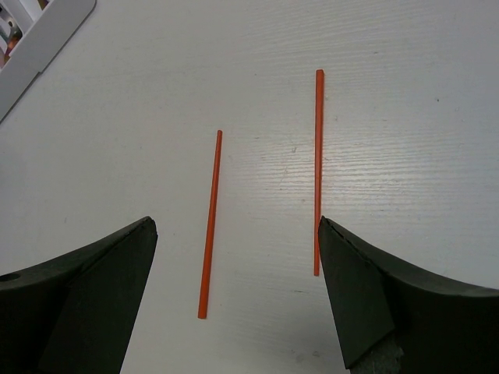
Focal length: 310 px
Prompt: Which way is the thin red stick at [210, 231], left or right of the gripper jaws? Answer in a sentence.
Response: From the hand's current position, the thin red stick at [210, 231] is to the left.

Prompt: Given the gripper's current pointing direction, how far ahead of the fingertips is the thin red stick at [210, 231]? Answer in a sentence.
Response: The fingertips would draw level with the thin red stick at [210, 231] after a forward move of 7.9 centimeters.

